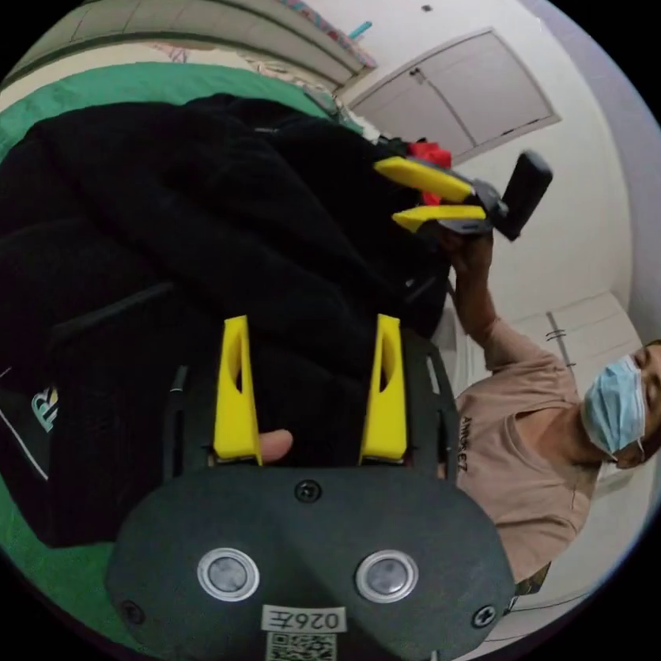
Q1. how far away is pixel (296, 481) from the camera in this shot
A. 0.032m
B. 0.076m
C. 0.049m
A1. C

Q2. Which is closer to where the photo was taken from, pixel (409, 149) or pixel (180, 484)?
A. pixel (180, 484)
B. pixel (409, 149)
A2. A

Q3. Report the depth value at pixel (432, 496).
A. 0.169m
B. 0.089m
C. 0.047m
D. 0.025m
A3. C

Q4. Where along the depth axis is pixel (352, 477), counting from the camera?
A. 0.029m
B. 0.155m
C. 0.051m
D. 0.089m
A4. C

